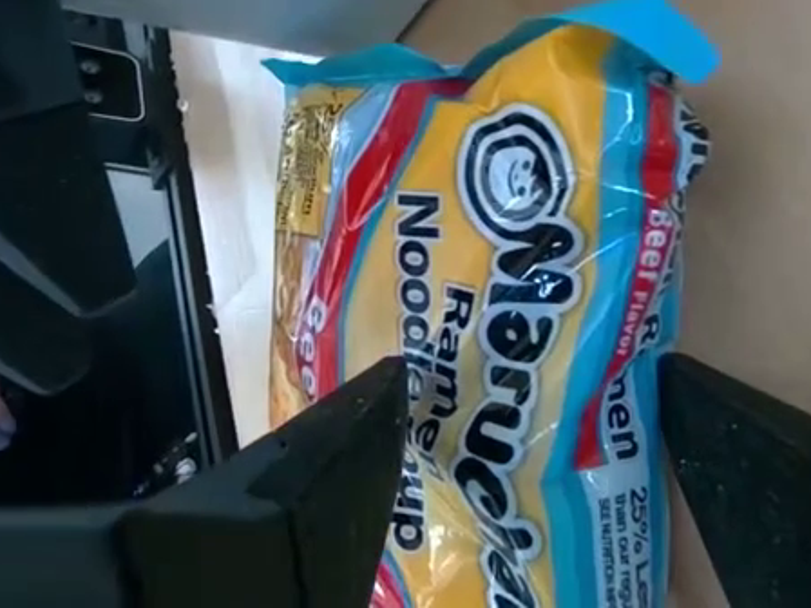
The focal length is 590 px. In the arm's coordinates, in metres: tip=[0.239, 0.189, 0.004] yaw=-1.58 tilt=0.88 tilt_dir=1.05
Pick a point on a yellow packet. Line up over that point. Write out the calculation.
Yellow packet: at (527, 265)
Spot straight below the gripper: (549, 383)
Gap right in the picture ≈ 0.011 m, ignoring height (the point only appears left of the landing spot because of the viewpoint)
Gap up in the picture ≈ 0.021 m
Picture right, in the arm's axes = (cos(yaw), sin(yaw)) = (cos(-1.58), sin(-1.58)) = (-0.009, -1.000)
Picture up, in the arm's axes = (-sin(yaw), cos(yaw)) = (1.000, -0.009)
Move = gap right × picture right + gap up × picture up = 0.011 × (-0.009, -1.000) + 0.021 × (1.000, -0.009) = (0.021, -0.011) m
New position = tip + move = (0.239, 0.189) + (0.021, -0.011) = (0.260, 0.178) m
Distance to move = √(0.021² + (-0.011)²) = 0.024 m
Lined up already (within 0.02 m)? 0.024 ≥ 0.02, so no
